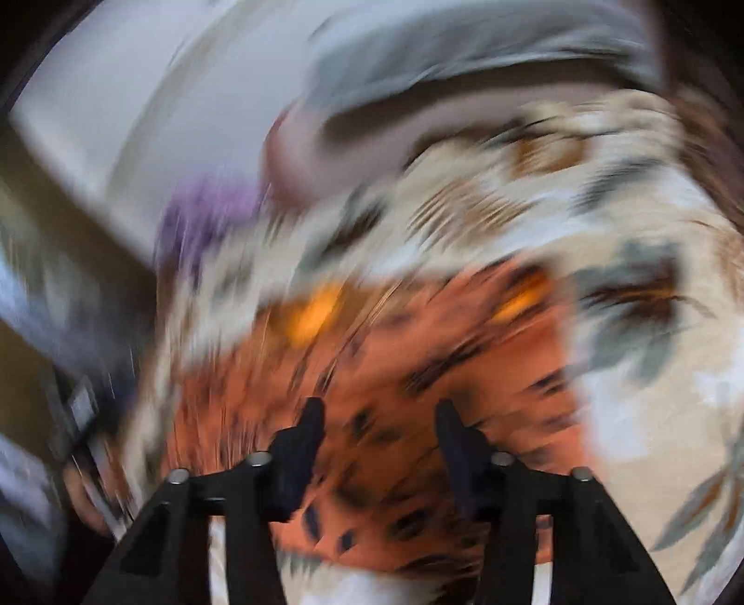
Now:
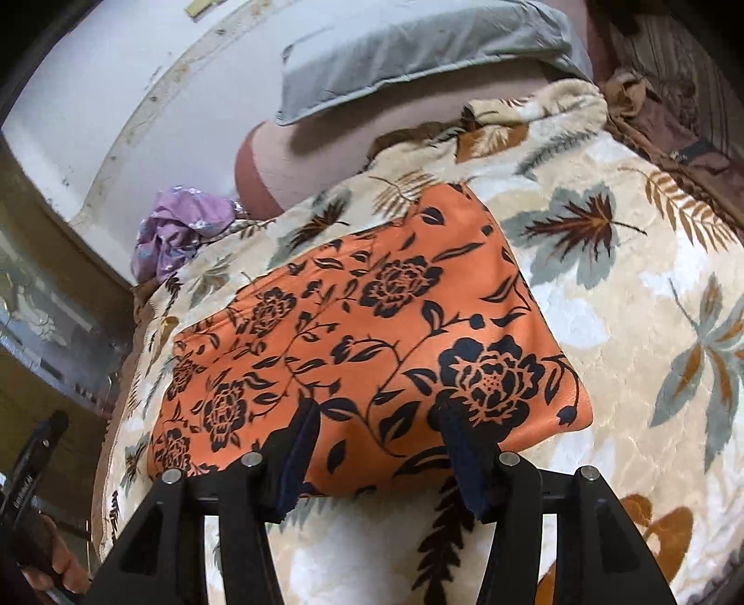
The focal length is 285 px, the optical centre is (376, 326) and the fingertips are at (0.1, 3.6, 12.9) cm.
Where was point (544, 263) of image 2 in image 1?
[600, 344]
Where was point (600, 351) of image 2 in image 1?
[634, 464]
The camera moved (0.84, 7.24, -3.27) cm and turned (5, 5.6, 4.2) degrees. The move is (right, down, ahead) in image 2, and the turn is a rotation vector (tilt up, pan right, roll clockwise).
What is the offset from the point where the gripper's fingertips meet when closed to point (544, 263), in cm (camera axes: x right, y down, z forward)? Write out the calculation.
Match in image 1: (600, 344)
Lens distortion: too large to triangulate
Depth by eye ≈ 21.7 cm
Right of the camera ≈ 15.0 cm
Down from the camera ≈ -5.6 cm
Offset = (right, down, depth) - fingertips = (15.0, -5.6, 21.7) - (0.1, 3.6, 12.9) = (14.9, -9.2, 8.8) cm
Would the fingertips close on that exact spot? no
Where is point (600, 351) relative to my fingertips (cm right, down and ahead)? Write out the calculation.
Match in image 1: (634, 464)
Lens distortion: too large to triangulate
Depth by eye ≈ 15.7 cm
Right of the camera ≈ 16.1 cm
Down from the camera ≈ 1.8 cm
Offset = (right, down, depth) - fingertips = (16.1, 1.8, 15.7) - (0.1, 3.6, 12.9) = (16.0, -1.8, 2.8) cm
Would the fingertips close on that exact spot? no
